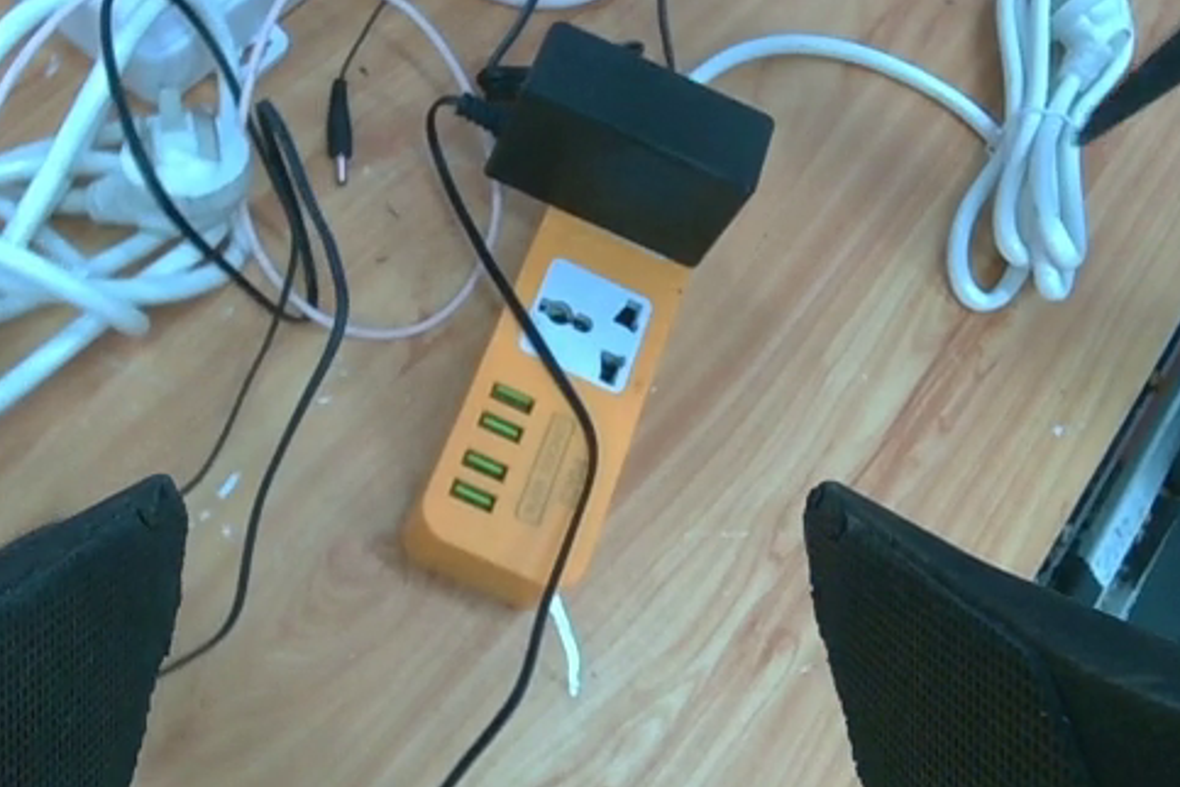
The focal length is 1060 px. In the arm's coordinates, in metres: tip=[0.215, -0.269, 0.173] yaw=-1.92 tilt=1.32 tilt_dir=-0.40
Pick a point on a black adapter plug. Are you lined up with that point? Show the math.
Black adapter plug: pixel (629, 147)
Going straight down, the gripper lands at: (373, 674)
Gap right in the picture ≈ 0.054 m
Gap up in the picture ≈ 0.135 m
Picture right, in the arm's axes = (cos(yaw), sin(yaw)) = (cos(-1.92), sin(-1.92)) = (-0.342, -0.940)
Picture up, in the arm's axes = (-sin(yaw), cos(yaw)) = (0.940, -0.342)
Move = gap right × picture right + gap up × picture up = 0.054 × (-0.342, -0.940) + 0.135 × (0.940, -0.342) = (0.108, -0.097) m
New position = tip + move = (0.215, -0.269) + (0.108, -0.097) = (0.323, -0.366) m
Distance to move = √(0.108² + (-0.097)²) = 0.145 m
Lined up (within 0.02 m)? 0.145 ≥ 0.02, so no
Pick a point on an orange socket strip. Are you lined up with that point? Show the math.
Orange socket strip: pixel (484, 529)
Going straight down, the gripper lands at: (373, 674)
Gap right in the picture ≈ 0.024 m
Gap up in the picture ≈ 0.035 m
Picture right, in the arm's axes = (cos(yaw), sin(yaw)) = (cos(-1.92), sin(-1.92)) = (-0.342, -0.940)
Picture up, in the arm's axes = (-sin(yaw), cos(yaw)) = (0.940, -0.342)
Move = gap right × picture right + gap up × picture up = 0.024 × (-0.342, -0.940) + 0.035 × (0.940, -0.342) = (0.025, -0.035) m
New position = tip + move = (0.215, -0.269) + (0.025, -0.035) = (0.240, -0.304) m
Distance to move = √(0.025² + (-0.035)²) = 0.043 m
Lined up (within 0.02 m)? 0.043 ≥ 0.02, so no
